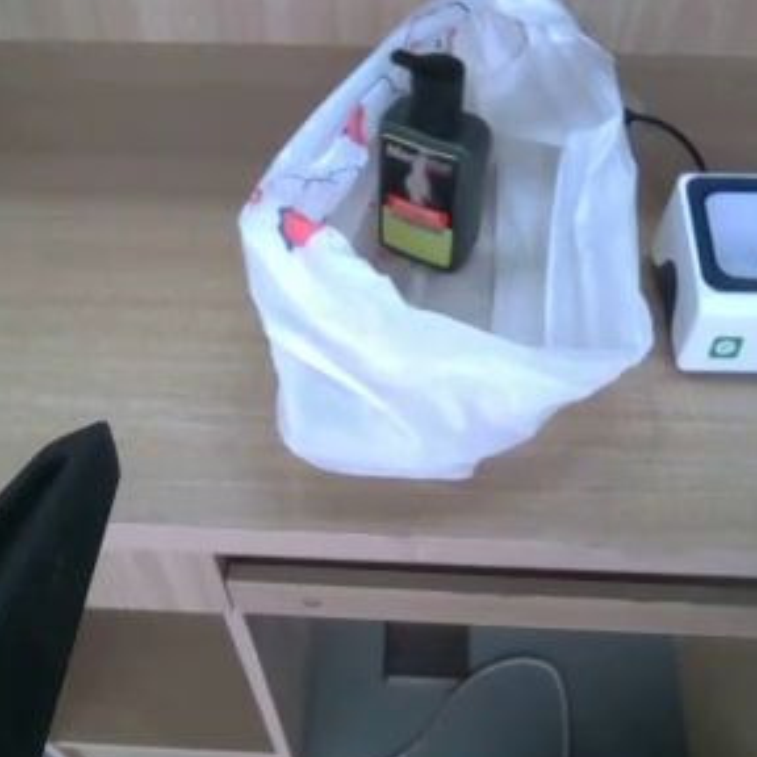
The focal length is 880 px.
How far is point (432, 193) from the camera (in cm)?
54.5
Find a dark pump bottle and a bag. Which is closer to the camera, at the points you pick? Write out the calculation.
Dark pump bottle: at (435, 137), depth ≈ 51.7 cm
Bag: at (424, 385), depth ≈ 44.6 cm
Compare the depths: 44.6 < 51.7
Closer to the camera: bag
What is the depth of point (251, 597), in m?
0.597
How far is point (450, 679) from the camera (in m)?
1.180
